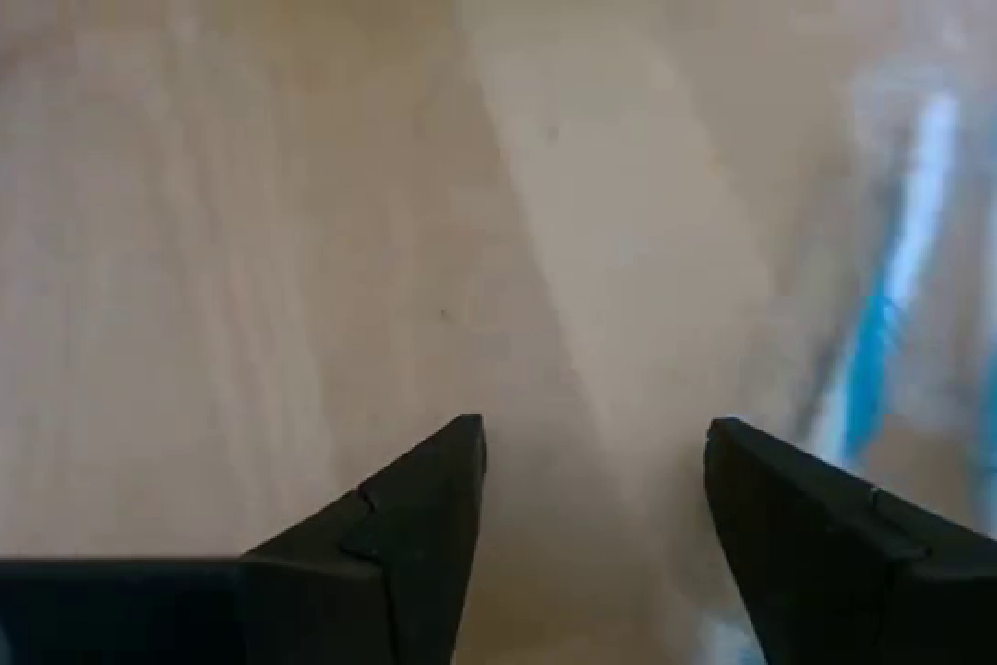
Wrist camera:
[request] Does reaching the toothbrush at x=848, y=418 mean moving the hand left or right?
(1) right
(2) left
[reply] 1
